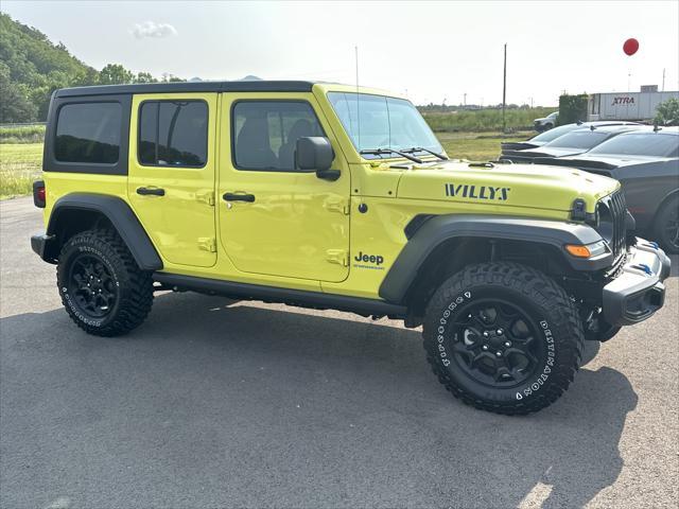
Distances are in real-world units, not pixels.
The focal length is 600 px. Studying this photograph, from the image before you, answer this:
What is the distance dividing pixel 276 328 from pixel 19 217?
8.98 m

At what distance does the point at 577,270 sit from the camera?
3400mm

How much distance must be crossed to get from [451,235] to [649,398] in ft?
5.49

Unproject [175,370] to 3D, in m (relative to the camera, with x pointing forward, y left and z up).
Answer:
(4.39, 1.20, -0.85)

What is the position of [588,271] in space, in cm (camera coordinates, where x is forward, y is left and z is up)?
(342, -141, -10)

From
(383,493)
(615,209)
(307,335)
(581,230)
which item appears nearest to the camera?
(383,493)

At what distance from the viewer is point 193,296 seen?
20.8ft

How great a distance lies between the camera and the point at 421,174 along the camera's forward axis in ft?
12.3

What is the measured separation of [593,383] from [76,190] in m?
4.30

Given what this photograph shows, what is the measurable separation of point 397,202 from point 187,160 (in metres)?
1.73

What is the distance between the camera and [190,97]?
4.49 metres

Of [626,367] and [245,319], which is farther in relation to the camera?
[245,319]

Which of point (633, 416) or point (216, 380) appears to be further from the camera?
point (216, 380)

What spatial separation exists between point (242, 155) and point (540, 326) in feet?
7.62

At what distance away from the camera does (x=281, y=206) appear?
161 inches

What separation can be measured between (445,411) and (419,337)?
1373 mm

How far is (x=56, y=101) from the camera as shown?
524cm

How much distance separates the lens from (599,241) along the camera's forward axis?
3445mm

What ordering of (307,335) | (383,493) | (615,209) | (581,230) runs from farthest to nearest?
(307,335) → (615,209) → (581,230) → (383,493)

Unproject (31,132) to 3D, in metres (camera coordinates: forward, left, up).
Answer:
(57.41, 29.39, 11.69)

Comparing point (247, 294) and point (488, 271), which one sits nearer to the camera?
point (488, 271)

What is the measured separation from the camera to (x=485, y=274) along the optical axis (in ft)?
11.8

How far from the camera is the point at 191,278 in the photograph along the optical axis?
466cm
